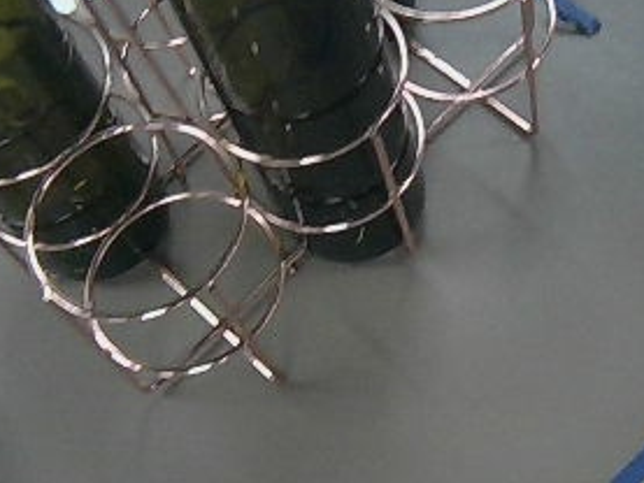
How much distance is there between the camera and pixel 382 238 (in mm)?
517

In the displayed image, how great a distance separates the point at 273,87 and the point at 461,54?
0.178 metres

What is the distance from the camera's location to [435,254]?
0.519m

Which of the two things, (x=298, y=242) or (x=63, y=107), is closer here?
(x=63, y=107)

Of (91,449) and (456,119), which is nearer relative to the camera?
(91,449)

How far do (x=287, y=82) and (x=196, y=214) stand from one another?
5.91 inches

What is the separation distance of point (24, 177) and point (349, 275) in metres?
0.153

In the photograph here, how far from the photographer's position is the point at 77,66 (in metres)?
0.481

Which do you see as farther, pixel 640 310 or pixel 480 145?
pixel 480 145

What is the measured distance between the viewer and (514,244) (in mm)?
513

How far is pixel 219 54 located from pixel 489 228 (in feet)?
0.565

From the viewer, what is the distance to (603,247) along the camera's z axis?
1.649 ft

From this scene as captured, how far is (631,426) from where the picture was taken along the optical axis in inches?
18.24

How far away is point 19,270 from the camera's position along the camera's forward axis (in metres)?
0.561

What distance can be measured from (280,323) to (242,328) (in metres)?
0.017

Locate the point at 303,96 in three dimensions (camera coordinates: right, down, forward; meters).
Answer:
(-0.007, -0.057, 0.427)

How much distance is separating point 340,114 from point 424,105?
126 millimetres

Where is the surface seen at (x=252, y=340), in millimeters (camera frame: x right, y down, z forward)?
(-32, 47, 516)

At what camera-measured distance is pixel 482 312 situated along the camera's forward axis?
500 millimetres

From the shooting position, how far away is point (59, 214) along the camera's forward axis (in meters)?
0.508

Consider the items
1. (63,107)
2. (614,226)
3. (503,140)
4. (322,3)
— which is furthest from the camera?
(503,140)

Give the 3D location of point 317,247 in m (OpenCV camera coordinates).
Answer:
(-0.002, 0.003, 0.522)

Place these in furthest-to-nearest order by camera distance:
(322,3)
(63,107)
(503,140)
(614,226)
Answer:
(503,140) > (614,226) > (63,107) > (322,3)
